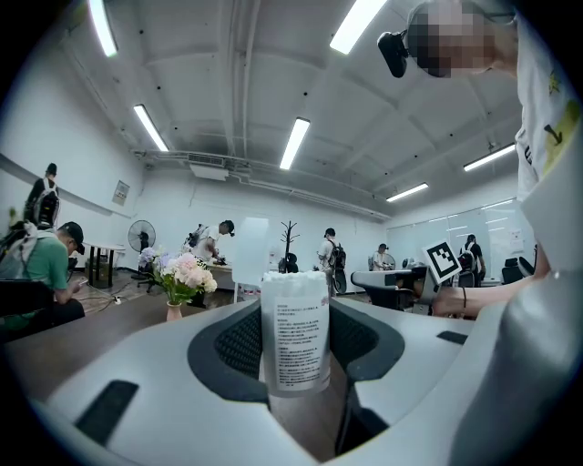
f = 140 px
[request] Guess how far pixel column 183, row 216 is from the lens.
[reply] About 9.2 ft.
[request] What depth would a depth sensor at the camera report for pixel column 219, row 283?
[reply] Around 9.2 ft.
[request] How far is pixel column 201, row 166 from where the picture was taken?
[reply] Somewhere near 8.3 ft.
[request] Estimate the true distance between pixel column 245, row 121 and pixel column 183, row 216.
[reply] Roughly 8.2 ft.
